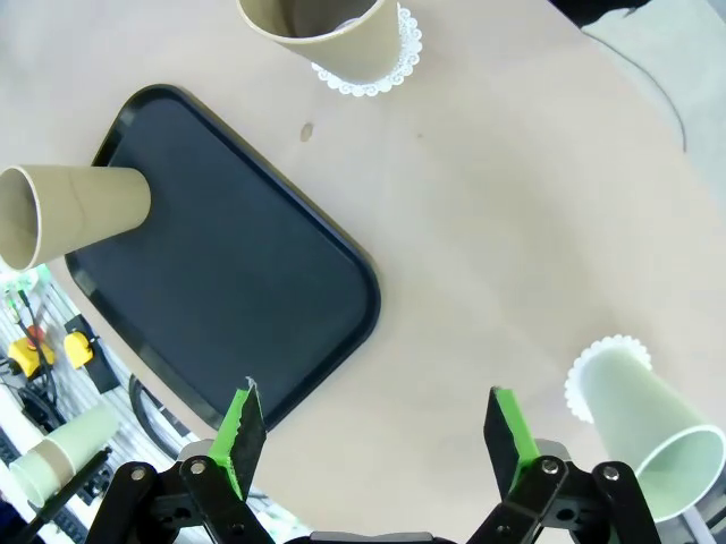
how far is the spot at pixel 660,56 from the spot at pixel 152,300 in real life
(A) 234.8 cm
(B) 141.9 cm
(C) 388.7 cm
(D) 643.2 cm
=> (B) 141.9 cm
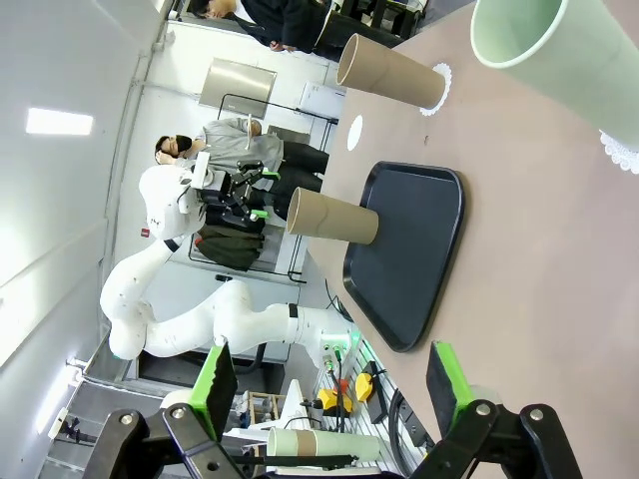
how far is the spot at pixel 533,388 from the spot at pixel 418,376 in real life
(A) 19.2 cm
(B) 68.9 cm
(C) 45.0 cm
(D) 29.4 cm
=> (A) 19.2 cm
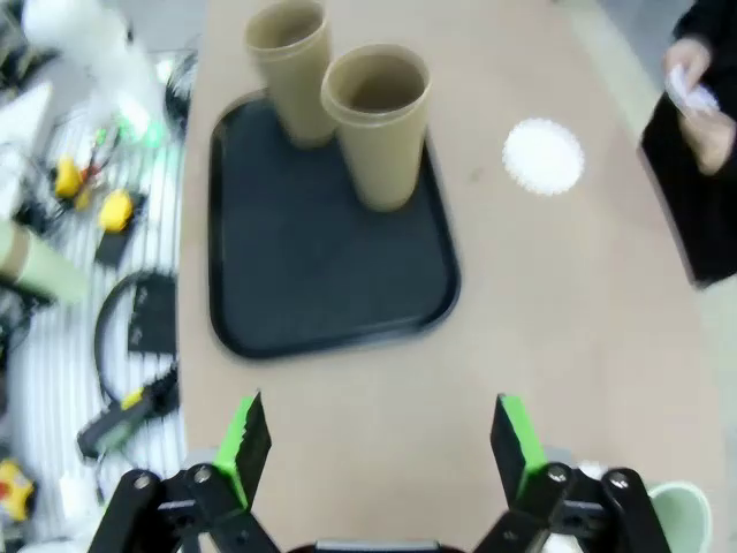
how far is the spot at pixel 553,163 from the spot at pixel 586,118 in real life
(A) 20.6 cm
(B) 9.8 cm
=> (B) 9.8 cm
